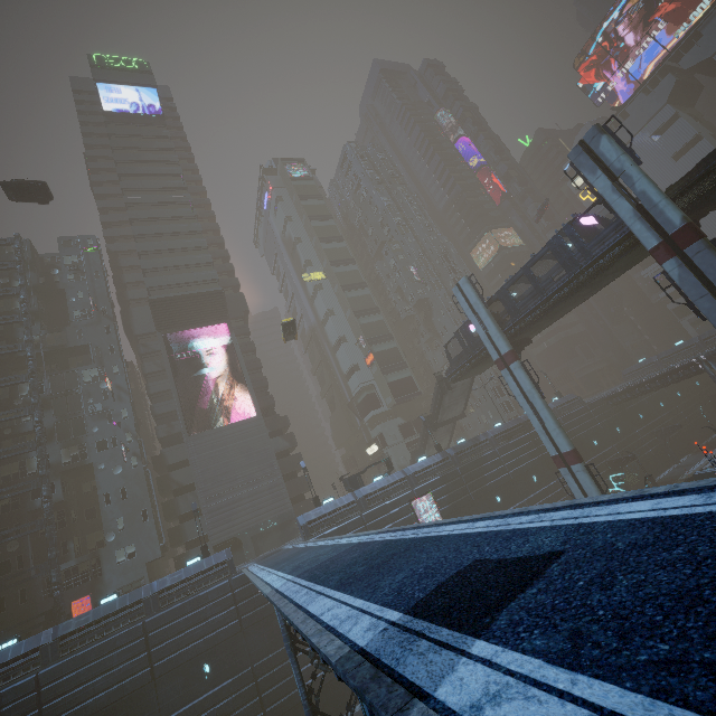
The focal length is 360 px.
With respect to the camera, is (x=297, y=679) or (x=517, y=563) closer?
(x=517, y=563)

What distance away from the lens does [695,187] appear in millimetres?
19125

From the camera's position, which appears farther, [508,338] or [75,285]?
[75,285]

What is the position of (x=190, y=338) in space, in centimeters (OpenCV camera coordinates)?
(-3028, -354, 6481)

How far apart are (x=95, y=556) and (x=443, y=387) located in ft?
132

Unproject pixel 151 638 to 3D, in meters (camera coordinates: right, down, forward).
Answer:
(-14.54, 19.74, 25.22)

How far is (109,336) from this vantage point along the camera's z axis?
4612 centimetres

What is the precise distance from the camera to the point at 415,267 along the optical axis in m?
74.0

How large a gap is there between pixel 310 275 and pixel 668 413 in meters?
63.4

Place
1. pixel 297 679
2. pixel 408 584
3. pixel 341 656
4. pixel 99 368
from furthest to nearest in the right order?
pixel 99 368 → pixel 297 679 → pixel 408 584 → pixel 341 656

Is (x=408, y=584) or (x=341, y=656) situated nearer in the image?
(x=341, y=656)

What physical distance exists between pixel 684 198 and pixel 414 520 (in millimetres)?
31298

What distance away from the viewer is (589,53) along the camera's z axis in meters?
76.5

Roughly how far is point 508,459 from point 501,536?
127ft

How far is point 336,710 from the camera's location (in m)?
26.7

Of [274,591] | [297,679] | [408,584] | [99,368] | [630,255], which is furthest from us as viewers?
[99,368]

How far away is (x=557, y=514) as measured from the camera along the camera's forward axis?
6305 mm

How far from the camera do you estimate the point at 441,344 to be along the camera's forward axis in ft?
247

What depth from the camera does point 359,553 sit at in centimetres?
1159

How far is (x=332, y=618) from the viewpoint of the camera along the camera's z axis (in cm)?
628

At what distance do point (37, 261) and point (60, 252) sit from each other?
387 cm

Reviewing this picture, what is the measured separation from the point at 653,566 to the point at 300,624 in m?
5.84

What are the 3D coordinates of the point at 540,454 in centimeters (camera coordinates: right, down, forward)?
(2208, 1168, 4322)
